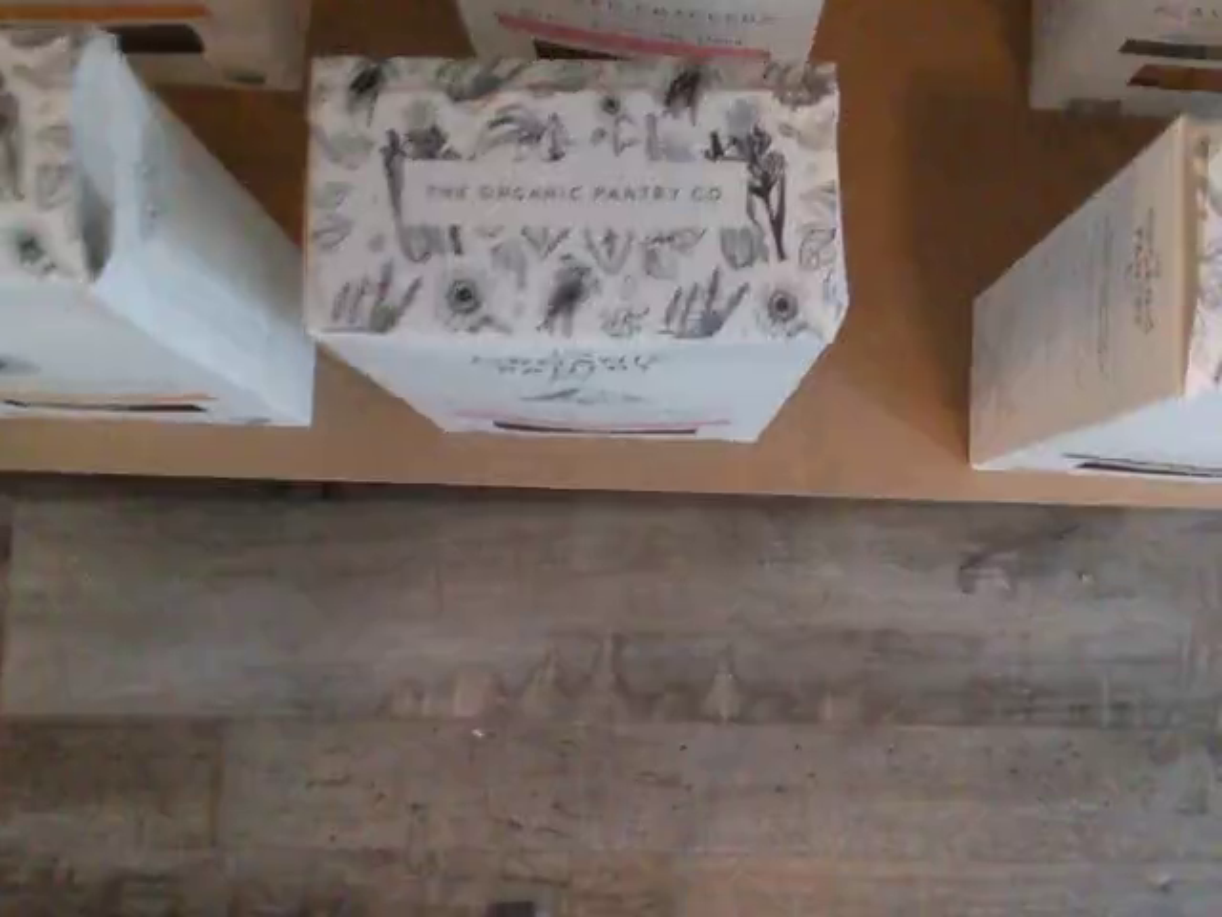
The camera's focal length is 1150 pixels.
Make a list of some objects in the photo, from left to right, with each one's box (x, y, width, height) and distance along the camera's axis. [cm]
1. white floral cardboard box: [0, 31, 315, 393]; 27.8 cm
2. white floral cardboard box: [307, 57, 541, 384]; 25.5 cm
3. white floral cardboard box: [972, 118, 250, 363]; 30.3 cm
4. white floral cardboard box: [1031, 0, 191, 117]; 39.7 cm

